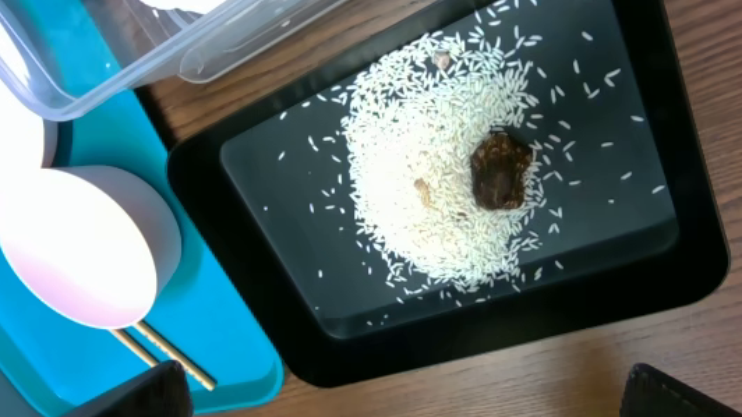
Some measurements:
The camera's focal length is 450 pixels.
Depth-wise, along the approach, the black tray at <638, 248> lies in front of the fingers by 0.165 meters.
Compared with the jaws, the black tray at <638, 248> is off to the right.
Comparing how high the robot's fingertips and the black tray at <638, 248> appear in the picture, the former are lower.
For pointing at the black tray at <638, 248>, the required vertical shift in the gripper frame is down.
